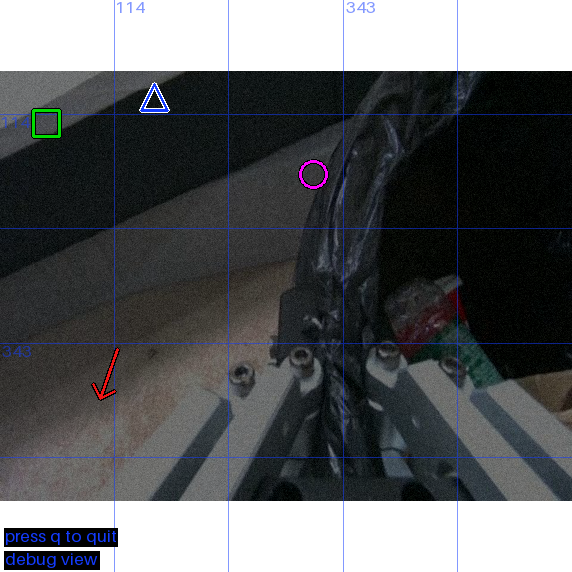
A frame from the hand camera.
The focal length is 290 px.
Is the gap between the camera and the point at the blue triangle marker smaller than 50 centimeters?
Yes.
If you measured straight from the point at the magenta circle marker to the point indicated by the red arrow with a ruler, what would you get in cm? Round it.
50
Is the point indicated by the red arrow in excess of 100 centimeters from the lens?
No.
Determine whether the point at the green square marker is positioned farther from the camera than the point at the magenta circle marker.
No.
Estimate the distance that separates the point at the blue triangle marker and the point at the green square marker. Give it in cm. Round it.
12
